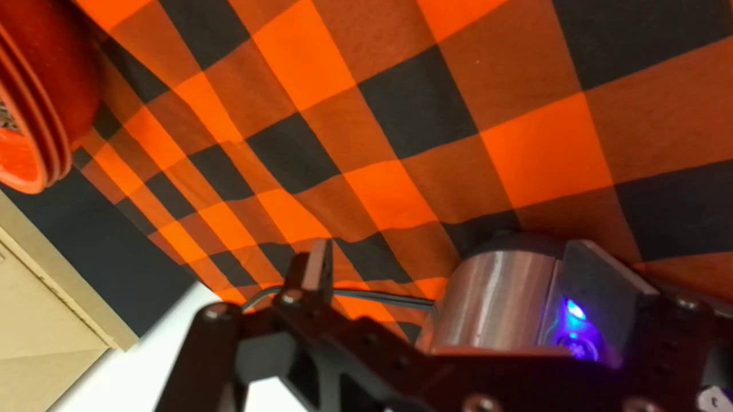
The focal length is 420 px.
[request] Depth estimate for the point at [109, 308], please. A rough figure will do. Tell me briefly.
[reply] About 27 in.
[request] What's the spatial distance between the point at [340, 85] and the point at [60, 109]? A rough figure will do. Tell me briefly.
[reply] Looks like 6 in.
[request] what depth is the point at [60, 109] at
A rough figure will do. Tell me briefly.
[reply] About 8 in from the camera.
[request] how far past the point at [340, 85] is the point at [180, 229], depth-wise
A rough figure will do. Tell me briefly.
[reply] About 7 in further away.
[request] How far away from the viewer does the point at [656, 221] sit? A rough figure will do. Tell me briefly.
[reply] Roughly 6 in from the viewpoint.
[request] For the point at [169, 187] and the point at [409, 367], which is farther from the camera? Tell me briefly.
[reply] The point at [169, 187] is deeper.
[request] So how far is the point at [656, 221] from the point at [180, 229]? A rough figure will do. Tell me briefly.
[reply] I get 13 in.
[request] How far do you reckon the point at [169, 187] is from the point at [409, 367]? A rough figure will do. Tell me briefly.
[reply] About 11 in.
